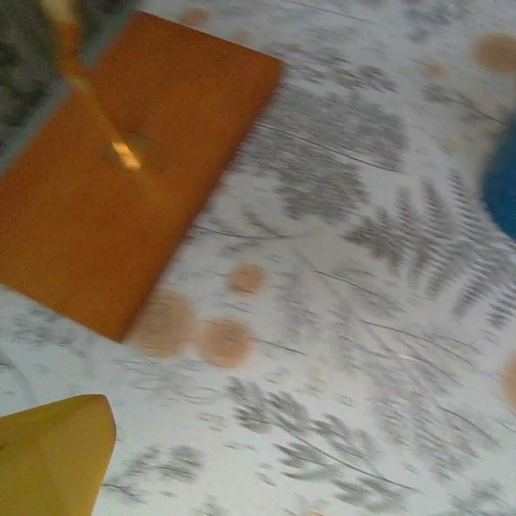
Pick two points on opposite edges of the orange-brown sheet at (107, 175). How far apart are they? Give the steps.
Real size ≈ 21.0 cm
Opposite edges: (33, 298), (196, 31)
Size in the image = √((196 - 33)² + (298 - 31)²) = 313 px
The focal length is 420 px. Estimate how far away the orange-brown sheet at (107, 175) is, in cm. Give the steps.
Depth = focal length × real size / size in the image = 420 × 21.0 / 313 = 28.2 cm
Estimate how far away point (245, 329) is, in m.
0.24
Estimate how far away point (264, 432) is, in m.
0.22
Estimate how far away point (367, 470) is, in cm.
21.6
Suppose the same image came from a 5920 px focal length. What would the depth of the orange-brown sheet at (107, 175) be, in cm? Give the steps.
Depth = focal length × real size / size in the image = 5920 × 21.0 / 313 = 397.2 cm
